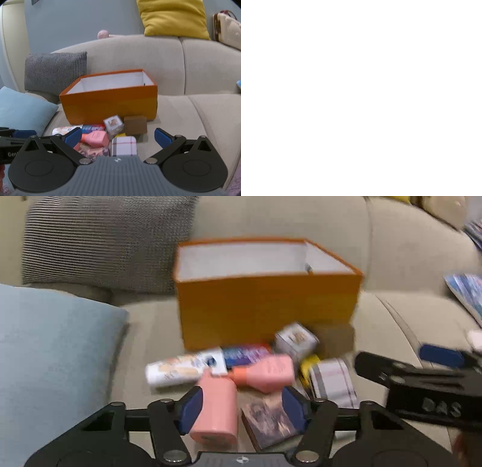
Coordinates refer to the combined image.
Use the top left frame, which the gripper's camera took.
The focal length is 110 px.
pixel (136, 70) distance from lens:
51.1 centimetres.
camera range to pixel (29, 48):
80.0 centimetres.
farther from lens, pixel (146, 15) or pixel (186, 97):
Pixel (146, 15).
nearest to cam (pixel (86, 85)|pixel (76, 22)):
Pixel (86, 85).
